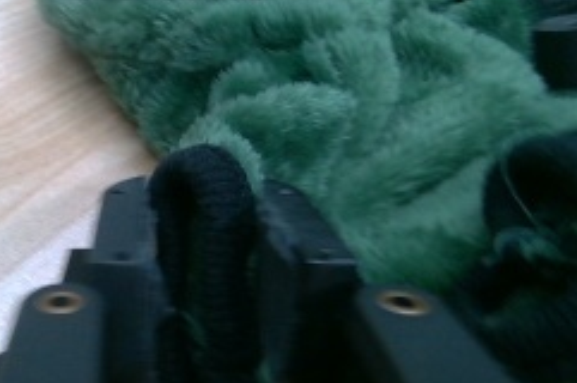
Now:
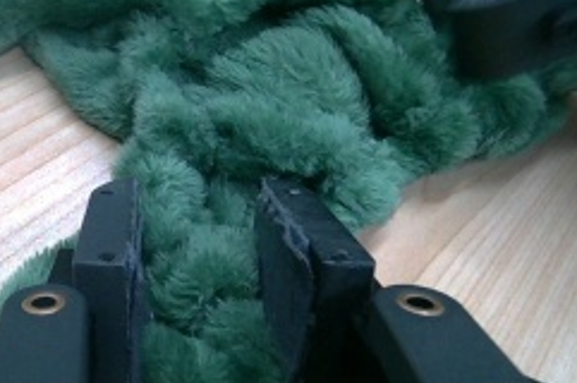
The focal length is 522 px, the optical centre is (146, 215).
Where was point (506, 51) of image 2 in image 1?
moved
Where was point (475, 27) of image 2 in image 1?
moved
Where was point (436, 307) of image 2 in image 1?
on the gripper
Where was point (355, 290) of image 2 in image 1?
on the gripper
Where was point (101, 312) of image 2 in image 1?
on the gripper
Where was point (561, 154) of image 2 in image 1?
out of view
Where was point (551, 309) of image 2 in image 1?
out of view
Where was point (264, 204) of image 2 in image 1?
on the gripper
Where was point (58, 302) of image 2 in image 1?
on the gripper
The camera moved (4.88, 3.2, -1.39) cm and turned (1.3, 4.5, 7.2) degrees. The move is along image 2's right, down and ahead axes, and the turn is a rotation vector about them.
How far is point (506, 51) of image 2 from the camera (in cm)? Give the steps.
Match in image 1: it moved, so can't triangulate
Depth by eye ≈ 12.0 cm
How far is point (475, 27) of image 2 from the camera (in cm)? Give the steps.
Match in image 1: it moved, so can't triangulate
Depth by eye ≈ 11.6 cm
